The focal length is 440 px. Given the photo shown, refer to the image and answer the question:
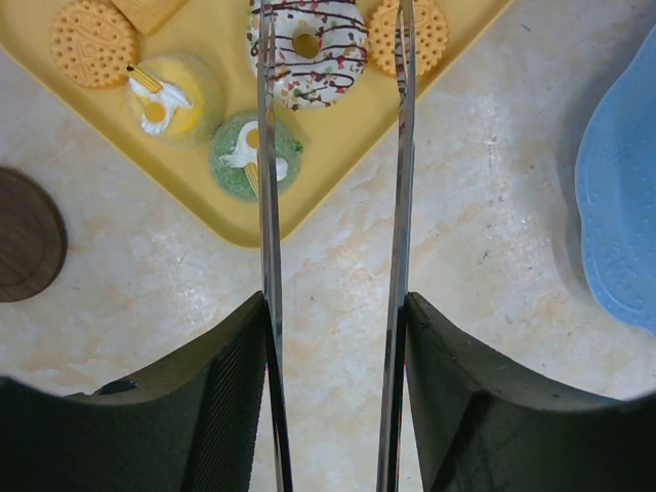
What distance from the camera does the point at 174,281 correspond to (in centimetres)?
30.2

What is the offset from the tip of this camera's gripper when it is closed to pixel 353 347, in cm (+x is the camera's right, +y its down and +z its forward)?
(1.5, 5.3, 16.6)

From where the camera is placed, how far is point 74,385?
12.57 inches

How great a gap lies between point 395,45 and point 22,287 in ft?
0.93

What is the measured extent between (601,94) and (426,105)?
112mm

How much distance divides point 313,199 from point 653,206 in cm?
22.8

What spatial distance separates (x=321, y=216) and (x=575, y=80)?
0.599ft

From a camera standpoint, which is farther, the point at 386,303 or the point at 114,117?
the point at 386,303

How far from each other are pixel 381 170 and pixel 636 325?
20.3cm

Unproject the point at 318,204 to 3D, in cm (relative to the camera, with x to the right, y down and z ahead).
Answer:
(-0.6, -2.6, 27.8)

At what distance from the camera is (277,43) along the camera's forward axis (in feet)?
0.78

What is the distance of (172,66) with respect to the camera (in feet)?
0.79

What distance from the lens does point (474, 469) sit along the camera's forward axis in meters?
0.07

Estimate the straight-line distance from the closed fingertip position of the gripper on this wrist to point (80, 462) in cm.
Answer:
11.0

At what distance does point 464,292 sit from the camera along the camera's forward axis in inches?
12.08

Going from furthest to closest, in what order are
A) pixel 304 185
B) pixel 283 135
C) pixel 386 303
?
pixel 386 303, pixel 304 185, pixel 283 135

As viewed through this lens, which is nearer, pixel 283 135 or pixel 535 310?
pixel 283 135

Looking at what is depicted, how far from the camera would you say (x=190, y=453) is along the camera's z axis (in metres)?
0.06

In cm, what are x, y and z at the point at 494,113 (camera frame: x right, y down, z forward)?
(10.6, -8.4, 27.8)

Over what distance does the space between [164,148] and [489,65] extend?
208mm

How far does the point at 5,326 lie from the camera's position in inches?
12.11

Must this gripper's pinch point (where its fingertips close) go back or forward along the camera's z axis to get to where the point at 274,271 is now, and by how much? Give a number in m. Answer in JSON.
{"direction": "forward", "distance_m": 0.147}

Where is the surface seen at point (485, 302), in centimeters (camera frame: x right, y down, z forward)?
(11.1, 4.0, 30.9)

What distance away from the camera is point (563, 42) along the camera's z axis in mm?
268

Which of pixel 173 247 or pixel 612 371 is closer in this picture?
pixel 173 247

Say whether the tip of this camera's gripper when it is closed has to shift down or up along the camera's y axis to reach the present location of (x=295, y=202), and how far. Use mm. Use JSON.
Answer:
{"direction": "up", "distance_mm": 47}

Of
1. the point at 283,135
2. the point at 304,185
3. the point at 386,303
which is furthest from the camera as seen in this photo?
the point at 386,303
